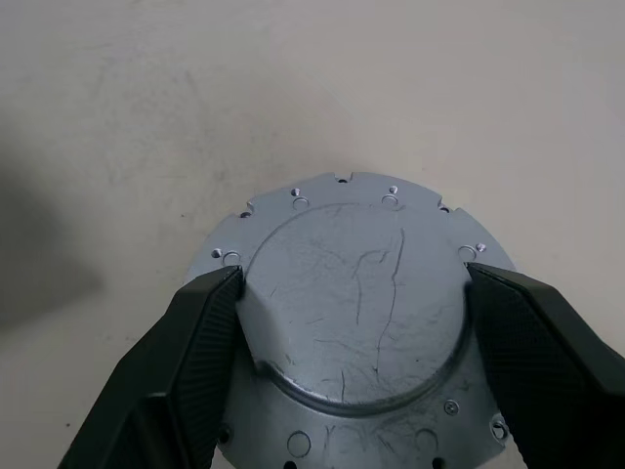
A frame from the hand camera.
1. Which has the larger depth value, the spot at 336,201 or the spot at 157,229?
spot at 157,229
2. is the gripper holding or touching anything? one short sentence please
its two black fingers are on either side of a round grey metal part and seem to be gripping its raised middle.
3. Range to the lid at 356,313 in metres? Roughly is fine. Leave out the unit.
0.09
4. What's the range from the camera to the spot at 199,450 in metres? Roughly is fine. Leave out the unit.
0.07
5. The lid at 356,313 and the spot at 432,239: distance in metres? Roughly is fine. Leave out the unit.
0.03
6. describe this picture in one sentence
a round grey metal part with a raised disc in the middle and small holes around its rim sits on a pale, slightly marked surface between two black gripper fingers.
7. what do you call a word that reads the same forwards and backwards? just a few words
a palindrome
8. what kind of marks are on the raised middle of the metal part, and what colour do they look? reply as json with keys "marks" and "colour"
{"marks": "thin, irregular scratch-like lines", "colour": "dark grey"}
